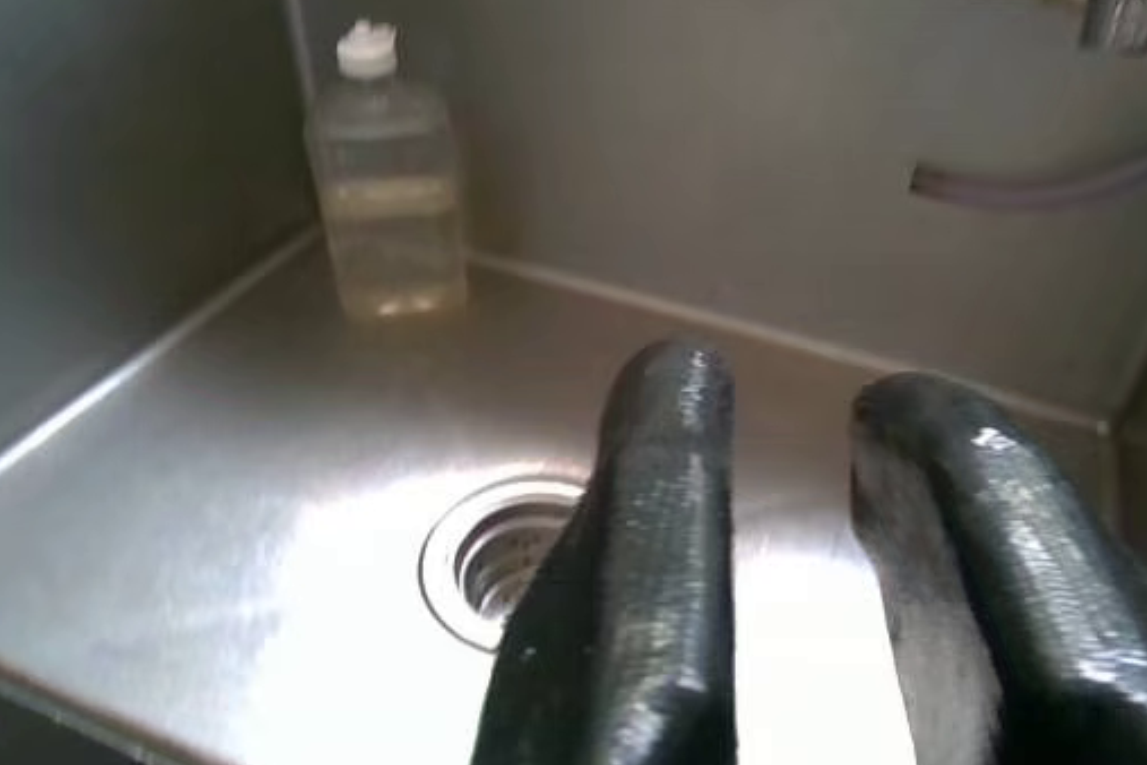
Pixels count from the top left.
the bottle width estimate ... 7.7 cm
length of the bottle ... 16.4 cm
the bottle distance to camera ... 47.4 cm
